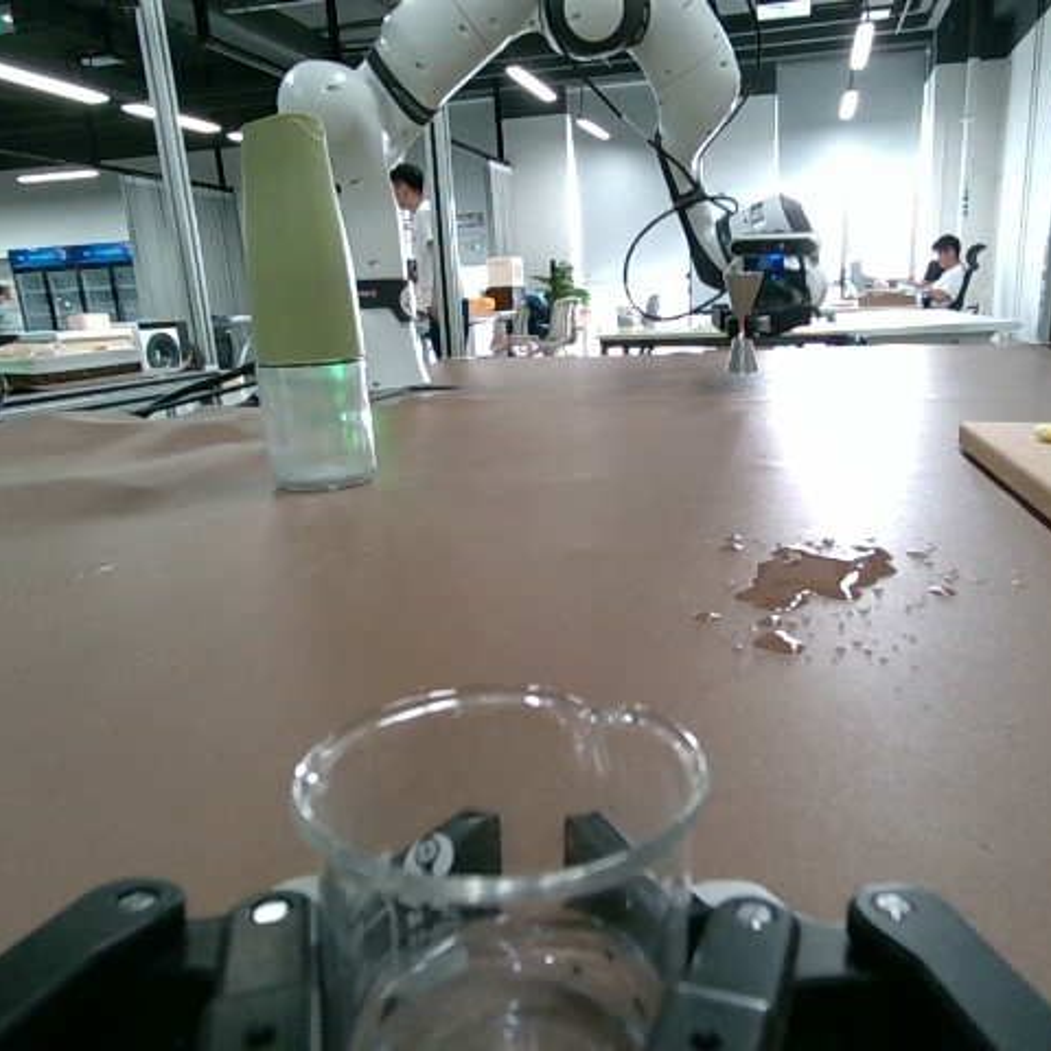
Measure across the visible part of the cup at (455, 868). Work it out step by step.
Physical span ≈ 5.1 cm
Endpoints: (322, 868), (688, 868)
Apparent span = 688 - 322 = 366 px
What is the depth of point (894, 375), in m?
1.114
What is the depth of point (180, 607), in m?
0.350
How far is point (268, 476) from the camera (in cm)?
61.4
